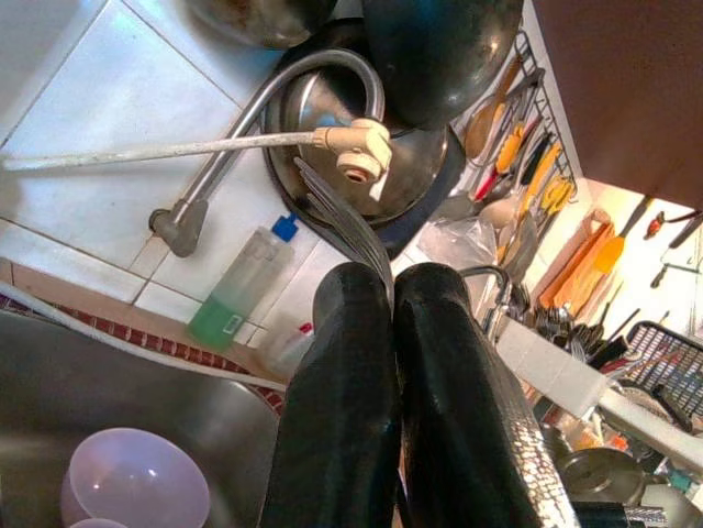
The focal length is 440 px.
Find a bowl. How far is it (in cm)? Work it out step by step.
Pixel: (127, 477)
Endpoints: (65, 477), (203, 477)
Size in the image = 203 - 65 = 138 px
True size ≈ 14.2 cm
Distance = focal length × true size / size in the image = 440 × 14.2 / 138 = 45.3 cm
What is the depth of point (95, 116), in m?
0.429
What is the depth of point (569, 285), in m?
1.163
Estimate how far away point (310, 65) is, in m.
0.477
